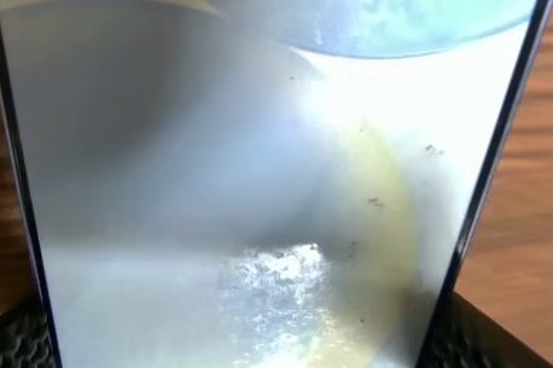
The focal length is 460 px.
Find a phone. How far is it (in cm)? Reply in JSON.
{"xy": [263, 53], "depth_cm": 6.1}
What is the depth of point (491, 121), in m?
0.066
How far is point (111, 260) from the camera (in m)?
0.079
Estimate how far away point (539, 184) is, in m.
0.113
